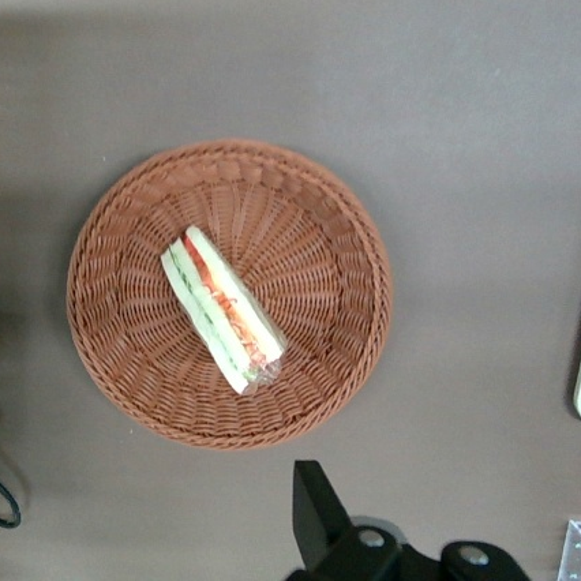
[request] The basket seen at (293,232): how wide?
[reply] 29.6 cm
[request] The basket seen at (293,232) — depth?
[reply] 50.9 cm
